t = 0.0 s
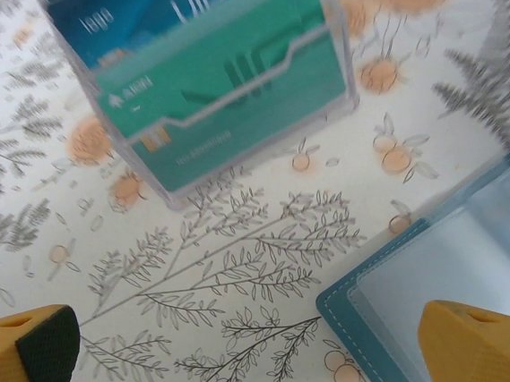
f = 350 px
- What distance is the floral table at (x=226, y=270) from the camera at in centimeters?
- Looking through the camera, the floral table at (x=226, y=270) is about 16.3 cm away.
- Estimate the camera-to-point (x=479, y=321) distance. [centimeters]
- The depth of point (x=479, y=321) is 7.9 cm.
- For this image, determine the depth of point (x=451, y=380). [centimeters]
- Relative to the camera, point (x=451, y=380) sits at a depth of 8.3 cm.
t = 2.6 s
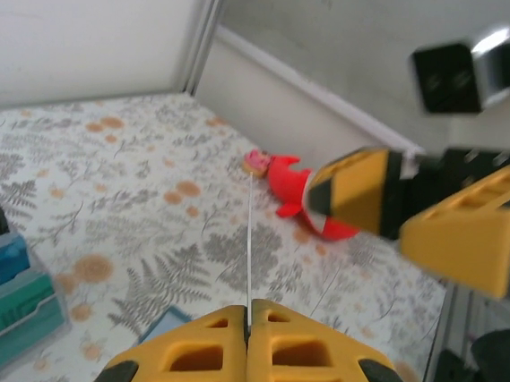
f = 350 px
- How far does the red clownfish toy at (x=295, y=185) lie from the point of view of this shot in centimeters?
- The depth of the red clownfish toy at (x=295, y=185) is 61.8 cm.
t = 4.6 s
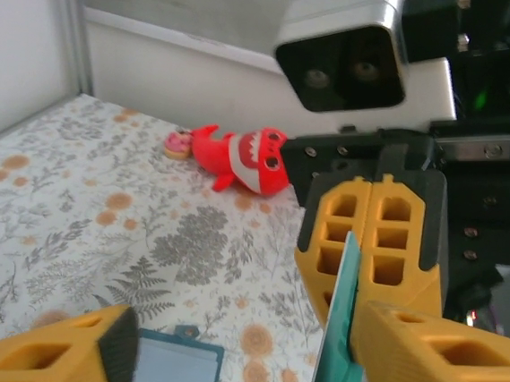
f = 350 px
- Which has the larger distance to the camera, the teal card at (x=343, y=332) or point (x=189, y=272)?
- Depth comparison of the teal card at (x=343, y=332) and point (x=189, y=272): the farther is point (x=189, y=272).
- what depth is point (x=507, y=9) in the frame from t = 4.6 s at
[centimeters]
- The z-distance from the camera to point (x=507, y=9) in the frame from t = 4.6 s is 17.8 cm.
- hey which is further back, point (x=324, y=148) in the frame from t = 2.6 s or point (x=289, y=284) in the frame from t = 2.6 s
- Of point (x=324, y=148) in the frame from t = 2.6 s and point (x=289, y=284) in the frame from t = 2.6 s, the one farther from the camera is point (x=324, y=148) in the frame from t = 2.6 s.
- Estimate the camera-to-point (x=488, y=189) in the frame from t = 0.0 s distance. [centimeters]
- The camera sees point (x=488, y=189) in the frame from t = 0.0 s at a depth of 14.9 cm.
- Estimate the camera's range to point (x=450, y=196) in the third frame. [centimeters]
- Seen from the camera, point (x=450, y=196) in the third frame lies at a depth of 16.0 cm.
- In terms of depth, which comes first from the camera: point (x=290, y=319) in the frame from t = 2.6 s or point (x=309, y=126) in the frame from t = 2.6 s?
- Measured from the camera, the closer of point (x=290, y=319) in the frame from t = 2.6 s and point (x=309, y=126) in the frame from t = 2.6 s is point (x=290, y=319) in the frame from t = 2.6 s.
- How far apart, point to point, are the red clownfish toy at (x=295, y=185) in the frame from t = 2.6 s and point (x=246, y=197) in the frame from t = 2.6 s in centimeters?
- The distance of the red clownfish toy at (x=295, y=185) in the frame from t = 2.6 s from point (x=246, y=197) in the frame from t = 2.6 s is about 9.0 cm.
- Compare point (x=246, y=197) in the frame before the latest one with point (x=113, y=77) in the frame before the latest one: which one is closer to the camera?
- In the comparison between point (x=246, y=197) in the frame before the latest one and point (x=113, y=77) in the frame before the latest one, the closer to the camera is point (x=246, y=197) in the frame before the latest one.
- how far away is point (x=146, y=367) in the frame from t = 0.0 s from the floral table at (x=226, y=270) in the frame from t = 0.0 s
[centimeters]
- Going straight from the floral table at (x=226, y=270) in the frame from t = 0.0 s to point (x=146, y=367) in the frame from t = 0.0 s covers 5.7 cm.
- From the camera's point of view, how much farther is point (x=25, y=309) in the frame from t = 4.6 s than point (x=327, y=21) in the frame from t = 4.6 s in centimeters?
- Point (x=25, y=309) in the frame from t = 4.6 s sits deeper in the scene than point (x=327, y=21) in the frame from t = 4.6 s, by 28.0 cm.
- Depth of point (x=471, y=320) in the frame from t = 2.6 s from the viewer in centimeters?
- Looking through the camera, point (x=471, y=320) in the frame from t = 2.6 s is about 61.1 cm away.
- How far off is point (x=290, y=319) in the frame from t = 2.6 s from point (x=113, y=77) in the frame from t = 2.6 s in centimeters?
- The distance separating point (x=113, y=77) in the frame from t = 2.6 s and point (x=290, y=319) in the frame from t = 2.6 s is roughly 79.5 cm.
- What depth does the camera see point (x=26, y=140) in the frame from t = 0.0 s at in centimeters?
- From where the picture was taken, point (x=26, y=140) in the frame from t = 0.0 s is about 20.0 cm away.
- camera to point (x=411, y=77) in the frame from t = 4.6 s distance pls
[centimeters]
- From where the picture was taken, point (x=411, y=77) in the frame from t = 4.6 s is about 13.9 cm away.
